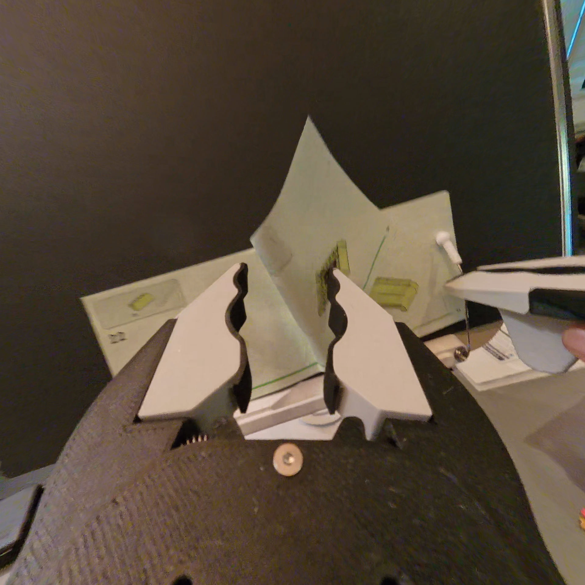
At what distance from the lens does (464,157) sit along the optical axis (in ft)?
0.597

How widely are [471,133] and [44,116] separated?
0.920 feet

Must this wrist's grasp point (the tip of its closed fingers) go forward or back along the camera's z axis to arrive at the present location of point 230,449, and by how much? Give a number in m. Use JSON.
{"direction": "back", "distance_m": 0.101}

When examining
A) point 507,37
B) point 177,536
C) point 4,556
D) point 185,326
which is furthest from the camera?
point 4,556

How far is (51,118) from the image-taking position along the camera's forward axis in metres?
0.147

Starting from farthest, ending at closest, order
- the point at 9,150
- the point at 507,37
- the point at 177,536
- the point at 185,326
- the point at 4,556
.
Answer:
the point at 4,556 → the point at 507,37 → the point at 9,150 → the point at 185,326 → the point at 177,536

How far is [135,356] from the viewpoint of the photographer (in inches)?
3.08

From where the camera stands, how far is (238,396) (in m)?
0.070

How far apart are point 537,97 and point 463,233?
0.362ft

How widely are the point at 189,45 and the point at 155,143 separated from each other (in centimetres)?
6.2

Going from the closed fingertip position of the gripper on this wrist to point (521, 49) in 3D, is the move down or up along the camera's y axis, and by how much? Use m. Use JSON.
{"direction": "up", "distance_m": 0.161}

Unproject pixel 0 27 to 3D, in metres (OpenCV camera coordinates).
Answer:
(-0.164, -0.148, 0.138)

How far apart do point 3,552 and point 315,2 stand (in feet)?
1.679

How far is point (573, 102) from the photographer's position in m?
4.297

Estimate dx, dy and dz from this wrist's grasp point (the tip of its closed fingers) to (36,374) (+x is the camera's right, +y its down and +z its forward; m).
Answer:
(-0.168, 0.068, 0.008)

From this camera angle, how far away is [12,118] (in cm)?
14.4

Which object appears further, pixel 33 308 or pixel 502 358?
pixel 502 358

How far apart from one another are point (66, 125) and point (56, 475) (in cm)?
19.1

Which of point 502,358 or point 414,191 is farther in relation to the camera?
point 502,358

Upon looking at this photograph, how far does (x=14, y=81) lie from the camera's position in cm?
14.2

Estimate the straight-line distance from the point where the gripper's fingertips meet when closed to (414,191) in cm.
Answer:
11.2

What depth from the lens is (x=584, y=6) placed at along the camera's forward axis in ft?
13.370

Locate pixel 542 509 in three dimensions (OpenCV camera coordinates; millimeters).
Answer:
(216, 188, 212)

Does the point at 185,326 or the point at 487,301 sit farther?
the point at 487,301

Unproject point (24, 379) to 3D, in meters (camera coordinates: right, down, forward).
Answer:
(-0.175, 0.056, 0.160)

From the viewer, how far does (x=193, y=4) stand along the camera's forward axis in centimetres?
14.8

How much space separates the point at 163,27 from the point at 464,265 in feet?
0.857
